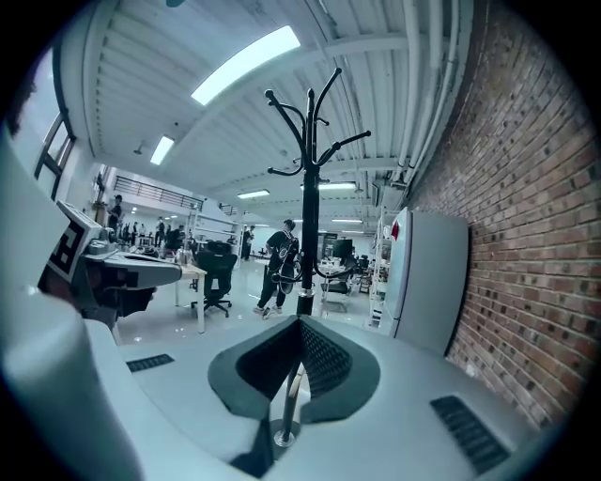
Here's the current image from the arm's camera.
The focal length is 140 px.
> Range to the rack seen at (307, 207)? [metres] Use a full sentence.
From the lens, the rack seen at (307, 207) is about 0.405 metres away.
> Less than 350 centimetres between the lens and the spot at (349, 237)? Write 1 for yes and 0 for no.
0
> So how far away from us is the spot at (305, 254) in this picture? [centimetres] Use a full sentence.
Seen from the camera, the spot at (305, 254) lies at a depth of 40.9 centimetres.
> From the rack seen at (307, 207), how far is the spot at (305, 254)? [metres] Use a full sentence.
A string stretched from the rack seen at (307, 207) to the spot at (305, 254) would measure 0.137 metres.
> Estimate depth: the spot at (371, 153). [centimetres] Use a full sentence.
In this image, the depth of the spot at (371, 153) is roughly 220.3 centimetres.
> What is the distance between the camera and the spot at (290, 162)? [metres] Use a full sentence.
Relative to the camera, the spot at (290, 162) sits at a depth of 2.836 metres.
